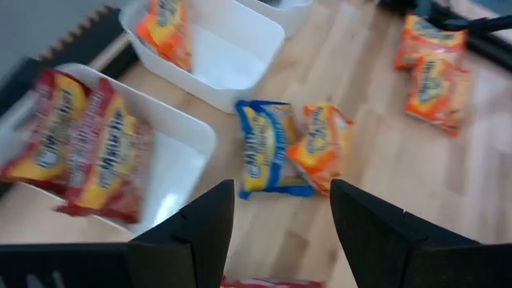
(1) Which item is farther from the fingertips of the robot's gripper, the maroon Maruchan packet at (110,143) or the white bin at (237,37)?
Solution: white bin
(2) Determine if the maroon Maruchan packet at (110,143) sits right or left of the orange packet at (318,154) in the picture.
Solution: left
(3) To end up at the blue packet at (273,175), should the maroon Maruchan packet at (110,143) be nudged left or right?
Solution: right
(4) The orange packet at (318,154) is the goal: which vertical direction on screen gets the white bin at (237,37) there?
Solution: down
(5) Direction in the image for moving the blue packet at (273,175) to the white bin at (237,37)? Answer up or down.
Solution: up
